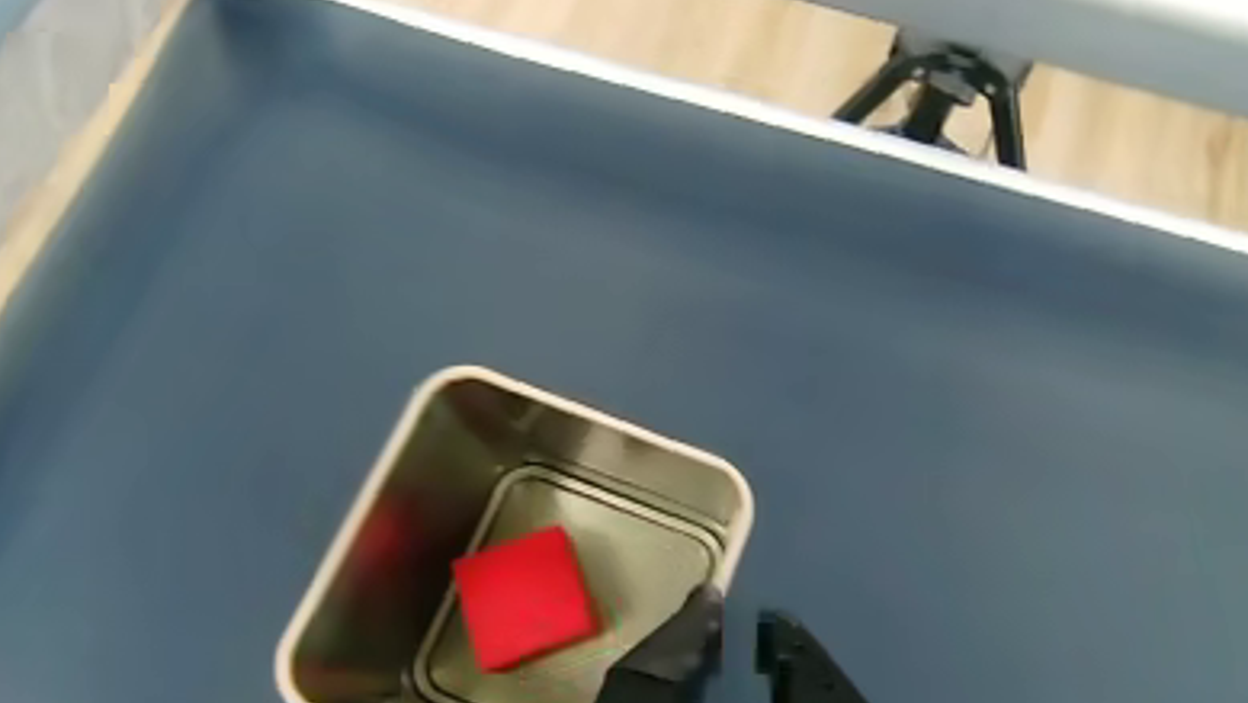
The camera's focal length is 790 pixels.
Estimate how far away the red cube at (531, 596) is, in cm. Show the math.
True size: about 3.5 cm
Opposite edges: (463, 619), (581, 580)
Apparent size = sqrt((581 - 463)^2 + (619 - 580)^2) = 124 px
Distance = focal length * true size / apparent size = 790 * 3.5 / 124 = 22.3 cm
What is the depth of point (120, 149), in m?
0.288
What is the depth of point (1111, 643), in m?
0.248
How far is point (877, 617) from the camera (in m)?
0.250
